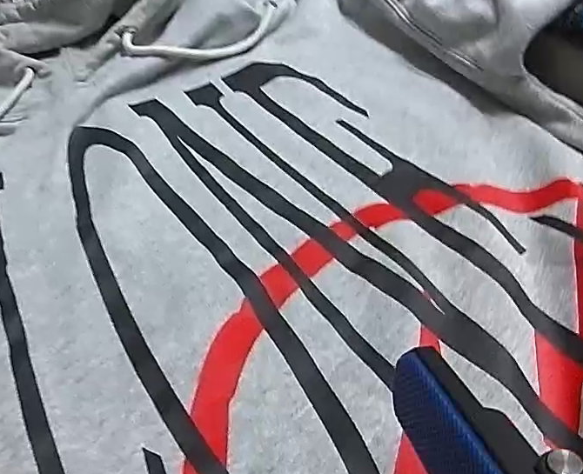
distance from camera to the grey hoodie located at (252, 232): 0.255 m.
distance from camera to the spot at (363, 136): 0.303 m.
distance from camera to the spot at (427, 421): 0.103 m.
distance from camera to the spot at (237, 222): 0.261 m.
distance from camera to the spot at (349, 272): 0.231 m.
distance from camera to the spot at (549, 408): 0.171 m.
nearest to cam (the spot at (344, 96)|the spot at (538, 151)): The spot at (538, 151).
